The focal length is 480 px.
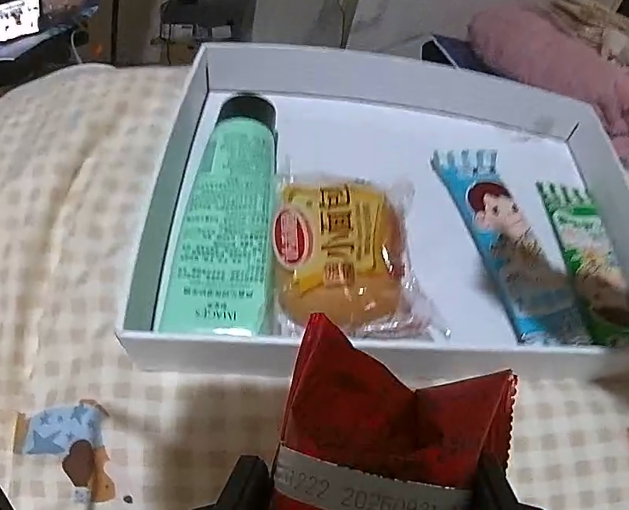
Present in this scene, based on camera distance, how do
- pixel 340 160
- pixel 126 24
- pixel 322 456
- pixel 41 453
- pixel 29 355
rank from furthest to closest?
1. pixel 126 24
2. pixel 340 160
3. pixel 29 355
4. pixel 41 453
5. pixel 322 456

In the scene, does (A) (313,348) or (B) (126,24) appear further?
(B) (126,24)

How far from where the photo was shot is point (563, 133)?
307 millimetres

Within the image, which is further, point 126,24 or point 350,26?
point 126,24

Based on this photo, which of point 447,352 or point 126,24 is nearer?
point 447,352

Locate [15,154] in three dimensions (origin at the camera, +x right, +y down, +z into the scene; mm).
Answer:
(-184, -70, 251)

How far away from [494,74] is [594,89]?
0.763ft

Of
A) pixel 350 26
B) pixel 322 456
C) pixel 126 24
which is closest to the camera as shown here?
pixel 322 456

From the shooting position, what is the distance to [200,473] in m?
0.171

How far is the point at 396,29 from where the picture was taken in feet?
3.740

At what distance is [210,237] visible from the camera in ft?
0.711

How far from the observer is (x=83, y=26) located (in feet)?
2.428

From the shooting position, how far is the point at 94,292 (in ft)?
0.708

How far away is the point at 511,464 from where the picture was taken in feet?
0.607

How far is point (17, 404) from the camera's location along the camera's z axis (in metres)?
0.196

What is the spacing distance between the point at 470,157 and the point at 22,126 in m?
0.285

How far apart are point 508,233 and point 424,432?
0.555 feet

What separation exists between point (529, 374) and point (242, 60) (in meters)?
0.239

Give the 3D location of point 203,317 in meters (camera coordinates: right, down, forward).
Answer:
(-0.048, 0.025, 0.201)

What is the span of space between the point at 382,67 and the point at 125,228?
17.7 centimetres

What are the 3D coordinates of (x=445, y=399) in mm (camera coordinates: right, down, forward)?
(30, 33, 102)

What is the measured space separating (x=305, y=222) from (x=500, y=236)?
0.351ft

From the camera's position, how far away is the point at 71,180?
24.5 centimetres
